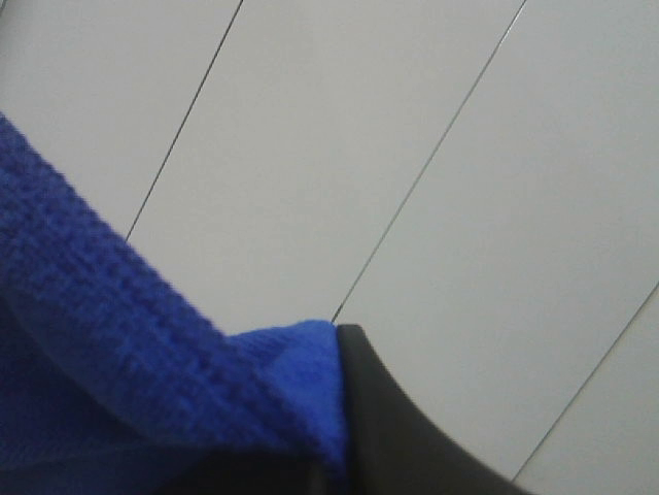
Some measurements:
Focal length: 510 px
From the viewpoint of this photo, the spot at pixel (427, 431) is 7.5 cm away.
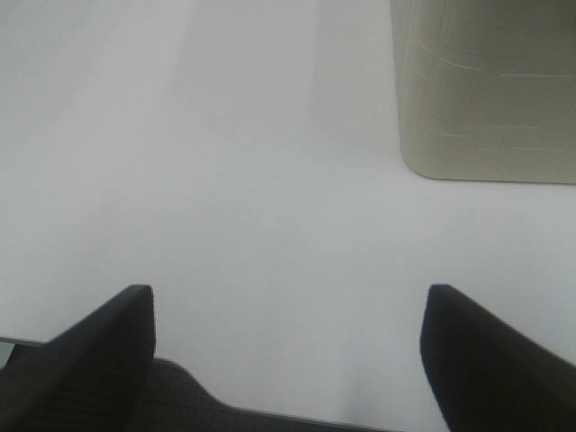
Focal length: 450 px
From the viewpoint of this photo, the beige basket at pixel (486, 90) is 29.9 cm away.
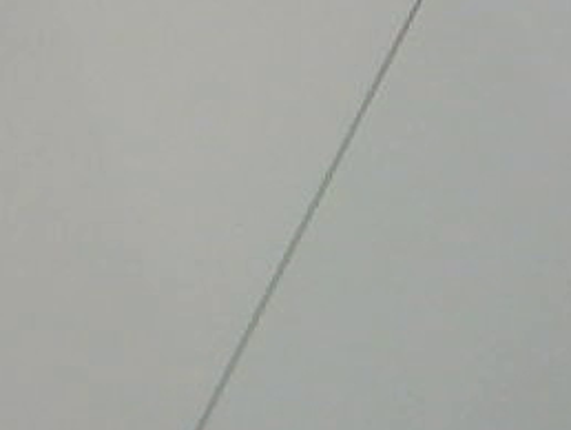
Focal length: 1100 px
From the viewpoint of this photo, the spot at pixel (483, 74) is 67.6 cm away.
